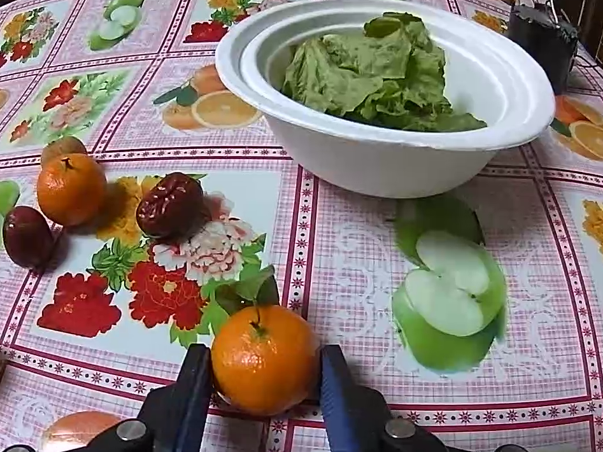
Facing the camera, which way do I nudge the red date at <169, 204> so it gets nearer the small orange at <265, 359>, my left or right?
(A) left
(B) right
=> A
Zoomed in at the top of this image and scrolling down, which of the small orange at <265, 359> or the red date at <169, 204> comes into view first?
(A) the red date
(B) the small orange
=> A
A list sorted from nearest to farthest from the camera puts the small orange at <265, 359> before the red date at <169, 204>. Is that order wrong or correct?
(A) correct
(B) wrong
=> A
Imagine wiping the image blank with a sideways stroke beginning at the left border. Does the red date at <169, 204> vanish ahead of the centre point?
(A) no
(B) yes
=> B
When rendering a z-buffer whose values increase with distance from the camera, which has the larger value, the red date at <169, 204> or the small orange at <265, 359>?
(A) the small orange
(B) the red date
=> B
